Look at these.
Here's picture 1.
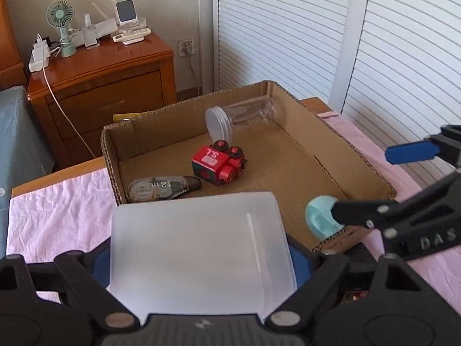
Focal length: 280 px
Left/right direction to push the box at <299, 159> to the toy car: left.
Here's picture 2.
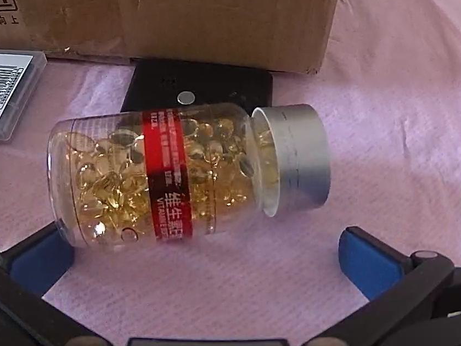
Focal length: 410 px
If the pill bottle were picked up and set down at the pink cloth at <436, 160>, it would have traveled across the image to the right.
